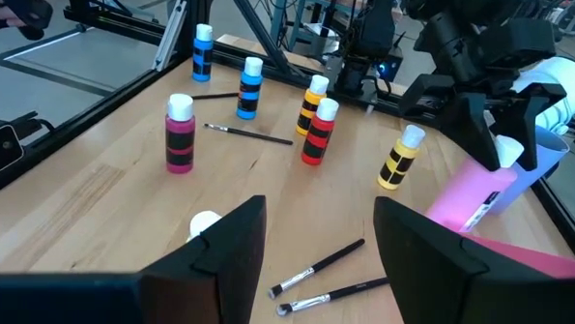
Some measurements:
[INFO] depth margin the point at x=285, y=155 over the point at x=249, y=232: 40.0 centimeters
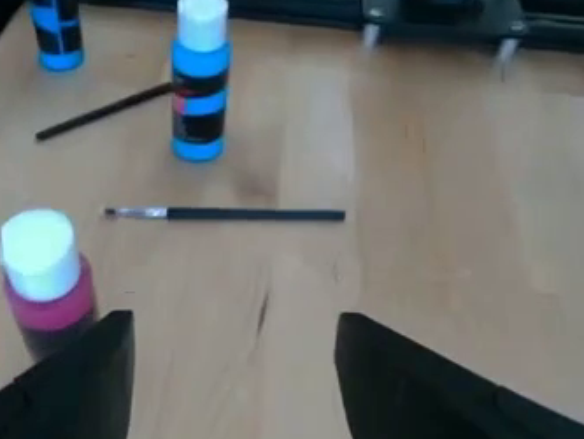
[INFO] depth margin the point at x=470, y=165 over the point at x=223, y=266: 8.4 centimeters
